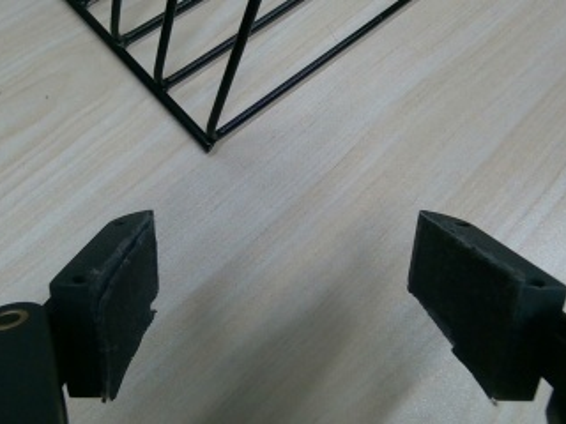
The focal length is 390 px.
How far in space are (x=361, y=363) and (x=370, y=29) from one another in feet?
0.456

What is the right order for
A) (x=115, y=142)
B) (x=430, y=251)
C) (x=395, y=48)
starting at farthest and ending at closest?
1. (x=395, y=48)
2. (x=115, y=142)
3. (x=430, y=251)

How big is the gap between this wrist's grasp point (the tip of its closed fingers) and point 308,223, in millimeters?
26

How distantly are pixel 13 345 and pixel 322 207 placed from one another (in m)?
0.105

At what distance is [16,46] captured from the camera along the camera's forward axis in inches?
6.20

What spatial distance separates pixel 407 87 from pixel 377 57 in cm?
1.9

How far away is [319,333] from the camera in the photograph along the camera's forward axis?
0.411 ft

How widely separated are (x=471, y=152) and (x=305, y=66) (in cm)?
7.5

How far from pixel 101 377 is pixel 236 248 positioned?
0.072 m

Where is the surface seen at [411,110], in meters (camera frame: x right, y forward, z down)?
(0.051, 0.159, -0.041)

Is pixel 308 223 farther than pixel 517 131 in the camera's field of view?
No

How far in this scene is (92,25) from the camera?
0.533 feet

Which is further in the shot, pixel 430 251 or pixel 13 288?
pixel 13 288

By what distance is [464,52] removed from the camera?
17.2cm

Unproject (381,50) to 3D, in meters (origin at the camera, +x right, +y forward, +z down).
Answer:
(0.042, 0.170, -0.070)

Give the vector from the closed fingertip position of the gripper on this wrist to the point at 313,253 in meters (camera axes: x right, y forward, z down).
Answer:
(0.010, 0.021, 0.007)

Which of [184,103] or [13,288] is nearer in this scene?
[13,288]

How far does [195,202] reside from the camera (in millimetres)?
138

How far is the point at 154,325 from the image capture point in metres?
0.122

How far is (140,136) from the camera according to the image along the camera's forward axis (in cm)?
14.6

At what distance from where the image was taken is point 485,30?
6.98 inches

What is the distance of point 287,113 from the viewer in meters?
0.155

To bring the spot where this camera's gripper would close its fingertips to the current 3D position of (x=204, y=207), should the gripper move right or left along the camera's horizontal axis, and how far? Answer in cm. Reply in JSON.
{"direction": "left", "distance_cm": 2.9}

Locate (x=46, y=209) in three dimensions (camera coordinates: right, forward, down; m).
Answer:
(-0.086, 0.132, -0.001)

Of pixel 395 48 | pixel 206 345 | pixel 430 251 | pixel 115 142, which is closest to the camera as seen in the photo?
pixel 430 251

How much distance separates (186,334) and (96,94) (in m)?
0.103

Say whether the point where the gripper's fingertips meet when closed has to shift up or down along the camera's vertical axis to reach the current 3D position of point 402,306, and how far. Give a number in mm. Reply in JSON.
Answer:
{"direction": "down", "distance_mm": 24}
